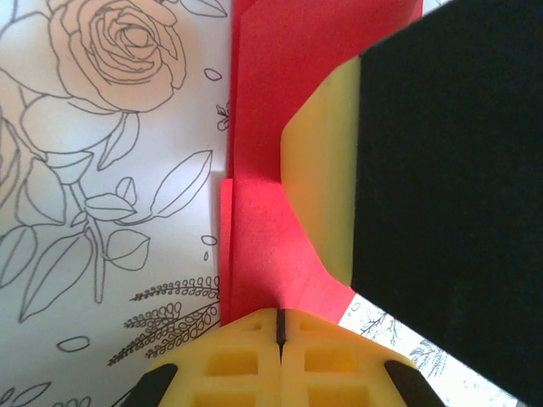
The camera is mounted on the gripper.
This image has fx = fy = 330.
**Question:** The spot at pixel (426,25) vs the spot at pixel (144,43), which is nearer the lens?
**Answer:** spot at pixel (426,25)

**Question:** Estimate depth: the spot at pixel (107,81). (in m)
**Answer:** 0.066

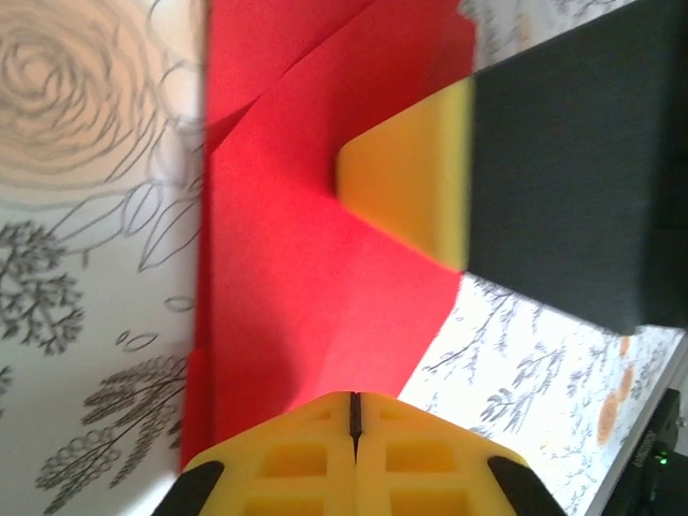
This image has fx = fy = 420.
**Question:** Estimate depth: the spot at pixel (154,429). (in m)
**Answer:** 0.086

